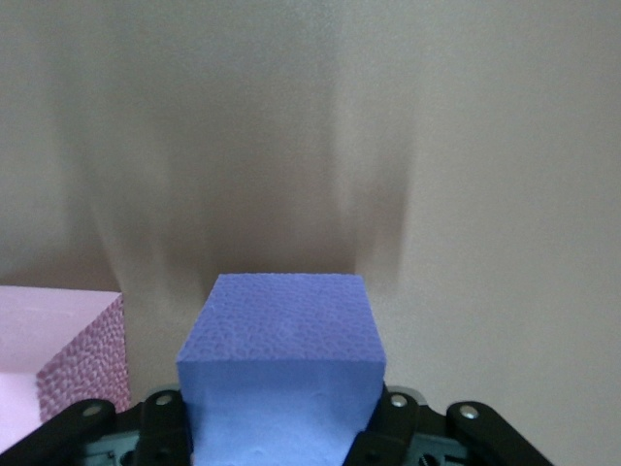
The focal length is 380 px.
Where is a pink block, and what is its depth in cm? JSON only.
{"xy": [61, 335], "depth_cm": 13.4}
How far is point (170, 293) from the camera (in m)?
0.170
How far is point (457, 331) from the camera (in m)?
0.183
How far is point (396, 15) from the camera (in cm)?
14.4
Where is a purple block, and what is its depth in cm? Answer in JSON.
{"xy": [281, 359], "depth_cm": 10.5}
